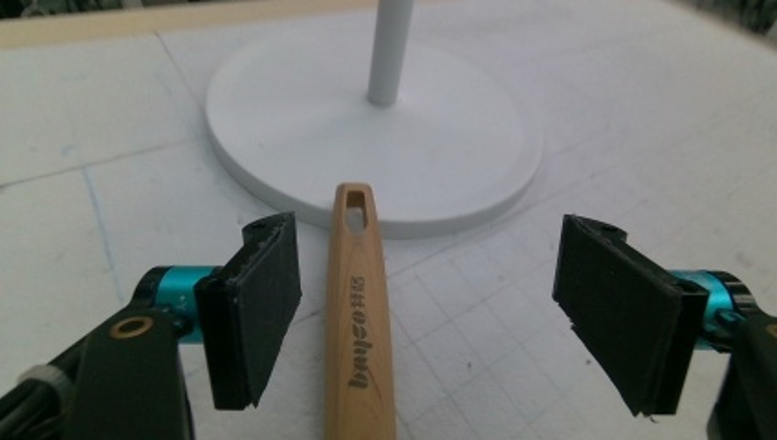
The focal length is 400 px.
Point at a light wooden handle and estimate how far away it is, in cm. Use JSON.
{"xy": [360, 371], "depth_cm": 12.4}
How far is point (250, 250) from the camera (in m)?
0.081
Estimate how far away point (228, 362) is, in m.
0.070
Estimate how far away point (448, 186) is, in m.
0.203
